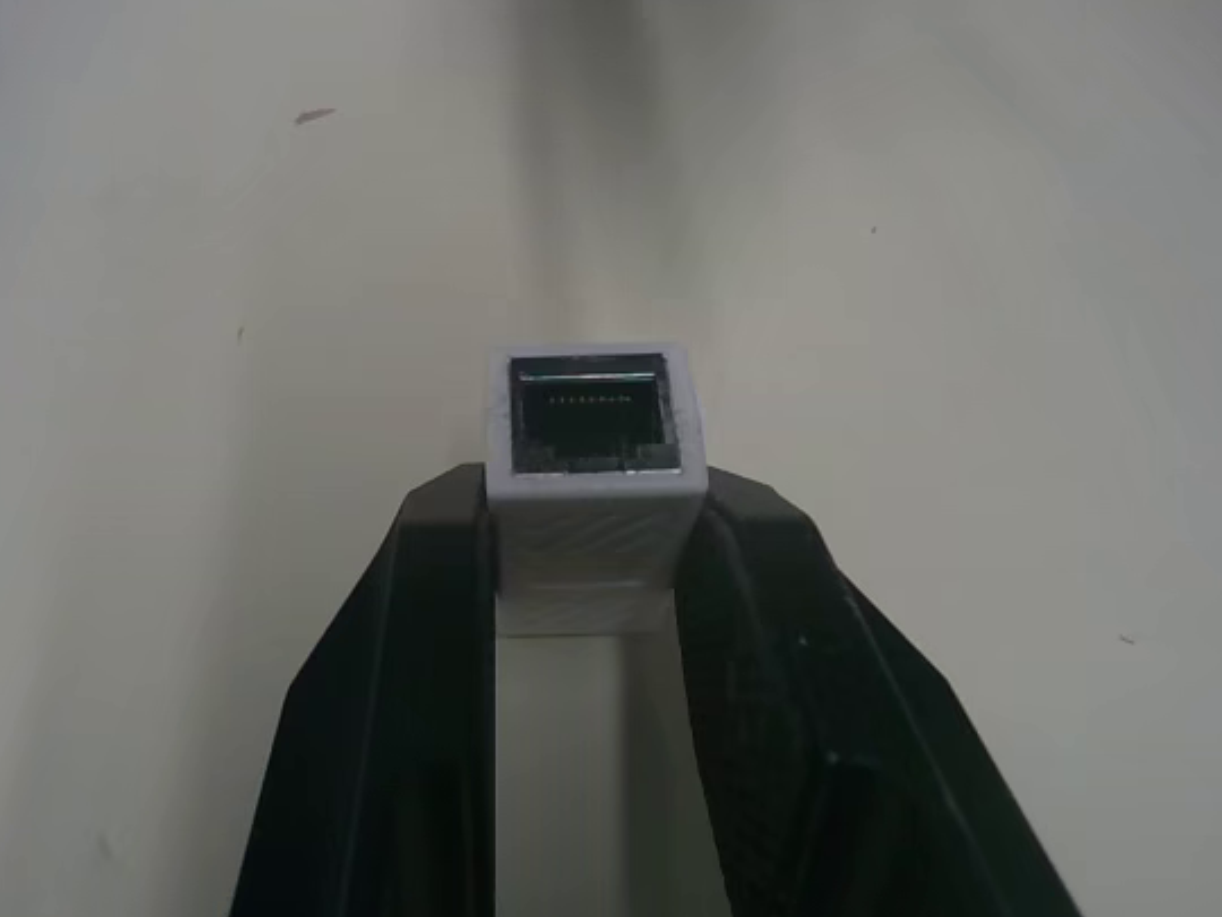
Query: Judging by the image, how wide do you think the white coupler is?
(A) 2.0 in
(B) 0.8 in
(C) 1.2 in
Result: B
